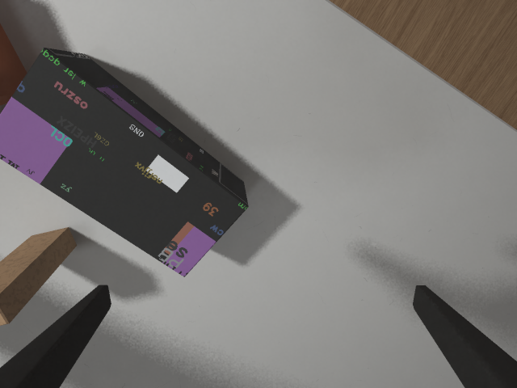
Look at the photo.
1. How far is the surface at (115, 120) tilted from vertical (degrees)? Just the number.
90
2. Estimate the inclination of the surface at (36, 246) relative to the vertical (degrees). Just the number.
0
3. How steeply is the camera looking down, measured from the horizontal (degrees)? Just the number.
69
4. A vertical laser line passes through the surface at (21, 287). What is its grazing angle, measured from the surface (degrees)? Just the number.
0
